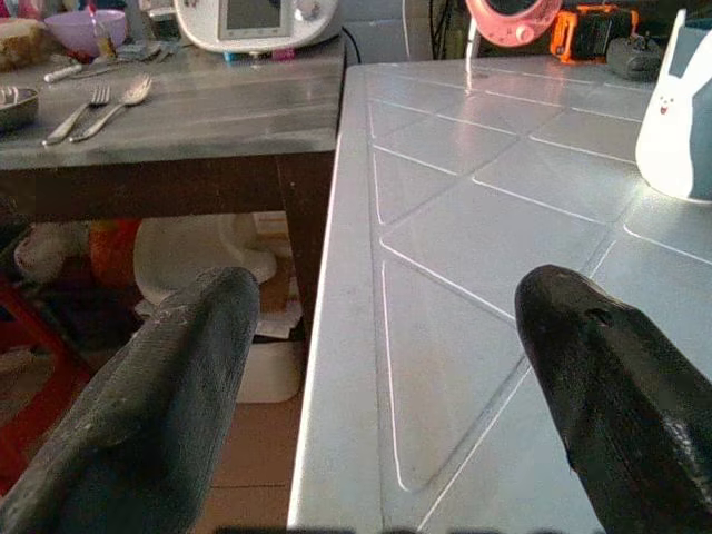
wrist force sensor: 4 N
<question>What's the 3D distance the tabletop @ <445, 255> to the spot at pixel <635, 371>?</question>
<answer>17.7 centimetres</answer>
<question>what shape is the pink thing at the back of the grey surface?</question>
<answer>it's rounded, like a ring around a dark centre.</answer>
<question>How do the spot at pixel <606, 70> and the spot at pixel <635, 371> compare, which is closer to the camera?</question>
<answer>the spot at pixel <635, 371></answer>
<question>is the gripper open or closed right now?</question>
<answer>it's open, with its two fingers spread well apart.</answer>
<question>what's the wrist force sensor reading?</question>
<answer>4 N</answer>
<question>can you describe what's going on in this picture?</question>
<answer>two dark gripper fingers reach over a pale grey surface with raised lines, right beside a wooden table. the table has a fork, a spoon, a purple bowl and a white device with a screen on it, and there's assorted clutter stored underneath. a pink round-framed item, something orange and black, and a container with a white bunny on it sit on the grey surface.</answer>
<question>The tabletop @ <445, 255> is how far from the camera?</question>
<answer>24.0 centimetres</answer>
